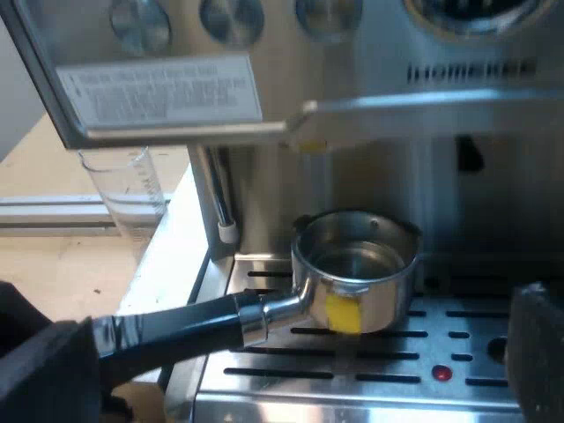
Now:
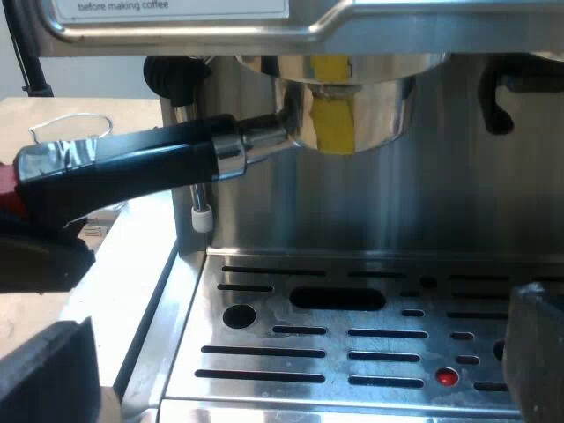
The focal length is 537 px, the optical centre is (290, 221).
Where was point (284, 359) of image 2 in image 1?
[299, 358]
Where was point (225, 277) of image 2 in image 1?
[250, 281]
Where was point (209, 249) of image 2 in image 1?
[237, 255]
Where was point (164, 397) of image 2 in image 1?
[198, 391]
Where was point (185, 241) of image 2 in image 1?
[215, 249]
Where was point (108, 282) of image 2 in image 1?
[152, 287]
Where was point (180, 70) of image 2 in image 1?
hidden
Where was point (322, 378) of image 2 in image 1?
[332, 375]
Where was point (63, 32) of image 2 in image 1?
[87, 134]
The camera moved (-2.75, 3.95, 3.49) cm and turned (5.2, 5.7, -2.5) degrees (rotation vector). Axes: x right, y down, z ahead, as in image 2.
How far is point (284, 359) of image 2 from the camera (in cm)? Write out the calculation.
In image 1: (299, 358)
Lens distortion: small
With the camera's turn undone = (299, 358) rotated by (-5.2, -5.7, 2.5) degrees = (238, 411)
Disparity in y = 411 − 359 = 52 px
Pixels from centre = 411 − 221 = 190 px
Depth = (focal length × move down − pixels from centre × move ahead) ÷ disparity = (537 × 3.95 − 190 × 3.49) ÷ 52 = (2121.15 − 663.1) ÷ 52 = 1458.05 ÷ 52 = 28.0 cm
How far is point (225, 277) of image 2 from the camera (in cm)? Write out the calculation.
In image 1: (250, 281)
Lens distortion: small
With the camera's turn undone = (250, 281) rotated by (-5.2, -5.7, 2.5) degrees = (191, 329)
Disparity in y = 329 − 277 = 52 px
Pixels from centre = 329 − 221 = 108 px
Depth = (focal length × move down − pixels from centre × move ahead) ÷ disparity = (537 × 3.95 − 108 × 3.49) ÷ 52 = (2121.15 − 376.92) ÷ 52 = 1744.23 ÷ 52 = 33.5 cm
